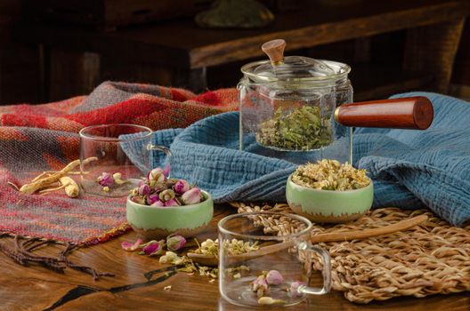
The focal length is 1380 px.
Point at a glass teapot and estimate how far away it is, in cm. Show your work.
Location: (309, 108)
Opposite edges: (239, 99), (430, 121)
Span in the image = √((430 - 239)² + (121 - 99)²) = 192 px
Actual span ≈ 19.9 cm
Depth = focal length × actual span / span in the image = 1380 × 19.9 / 192 = 143.0 cm
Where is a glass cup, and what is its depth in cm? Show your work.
Location: (269, 260)
Opposite edges: (219, 251), (330, 273)
Span in the image = √((330 - 219)² + (273 - 251)²) = 113 px
Actual span ≈ 9.7 cm
Depth = focal length × actual span / span in the image = 1380 × 9.7 / 113 = 118.5 cm
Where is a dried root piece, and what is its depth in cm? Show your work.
Location: (52, 177)
Opposite edges: (20, 191), (96, 157)
Span in the image = √((96 - 20)² + (191 - 157)²) = 83 px
Actual span ≈ 9.0 cm
Depth = focal length × actual span / span in the image = 1380 × 9.0 / 83 = 149.6 cm
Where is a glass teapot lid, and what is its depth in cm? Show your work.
Location: (292, 67)
Opposite edges: (243, 66), (350, 70)
Span in the image = √((350 - 243)² + (70 - 66)²) = 107 px
Actual span ≈ 11.1 cm
Depth = focal length × actual span / span in the image = 1380 × 11.1 / 107 = 143.2 cm
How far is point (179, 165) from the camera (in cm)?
149.7
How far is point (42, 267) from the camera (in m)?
1.283
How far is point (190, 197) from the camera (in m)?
1.316
